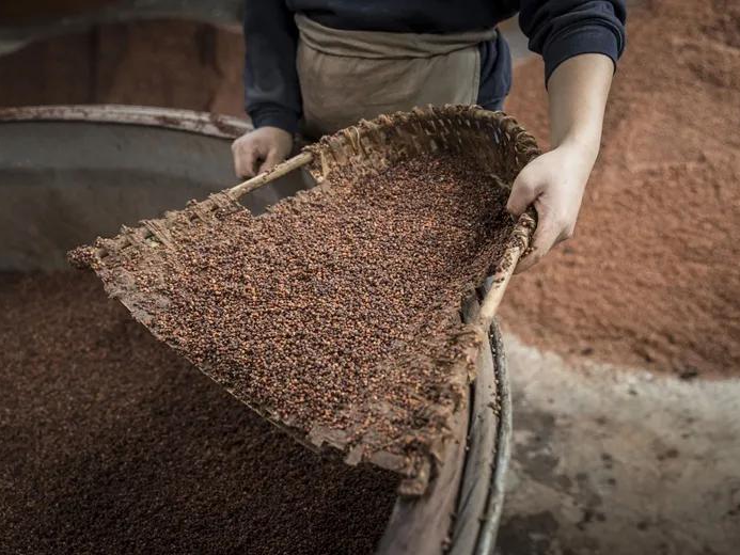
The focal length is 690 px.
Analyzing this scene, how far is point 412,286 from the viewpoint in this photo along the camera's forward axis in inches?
38.6

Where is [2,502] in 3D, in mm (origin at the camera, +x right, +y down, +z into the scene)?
(-654, 400, 1236)

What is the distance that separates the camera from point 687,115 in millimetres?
1998

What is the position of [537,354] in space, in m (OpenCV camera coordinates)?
(0.45, 0.21, 1.84)

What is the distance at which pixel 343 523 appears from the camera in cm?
105

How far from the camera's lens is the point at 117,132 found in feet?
5.51

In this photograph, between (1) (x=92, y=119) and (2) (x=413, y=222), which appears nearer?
(2) (x=413, y=222)

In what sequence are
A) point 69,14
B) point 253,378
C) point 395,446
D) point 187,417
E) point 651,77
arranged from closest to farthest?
point 395,446 → point 253,378 → point 187,417 → point 651,77 → point 69,14

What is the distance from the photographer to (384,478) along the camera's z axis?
3.61 feet

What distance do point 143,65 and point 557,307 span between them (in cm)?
194

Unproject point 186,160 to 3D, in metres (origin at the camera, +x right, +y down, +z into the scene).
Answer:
(-0.43, -0.28, 1.63)

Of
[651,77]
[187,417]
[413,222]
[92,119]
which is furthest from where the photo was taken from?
[651,77]

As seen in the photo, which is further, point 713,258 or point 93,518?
point 713,258

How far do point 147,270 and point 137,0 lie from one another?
7.56 ft

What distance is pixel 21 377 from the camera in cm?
155

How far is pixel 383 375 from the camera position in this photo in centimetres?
85

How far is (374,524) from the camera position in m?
1.03

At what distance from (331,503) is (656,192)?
4.33 ft

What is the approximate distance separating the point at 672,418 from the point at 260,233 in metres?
1.14

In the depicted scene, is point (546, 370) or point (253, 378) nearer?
point (253, 378)

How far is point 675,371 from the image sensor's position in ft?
5.64

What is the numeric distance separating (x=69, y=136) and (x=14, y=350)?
21.2 inches

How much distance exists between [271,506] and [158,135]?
94cm
